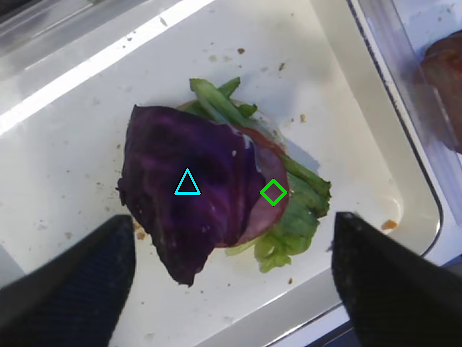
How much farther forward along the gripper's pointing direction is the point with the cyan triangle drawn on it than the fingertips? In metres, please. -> That'd be 0.047 metres.
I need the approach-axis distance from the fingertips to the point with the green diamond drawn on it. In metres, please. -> About 0.054 metres, forward only.
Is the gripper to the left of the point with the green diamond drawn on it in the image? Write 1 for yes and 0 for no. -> 1
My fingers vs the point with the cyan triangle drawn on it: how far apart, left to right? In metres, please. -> That's 0.021 metres left.
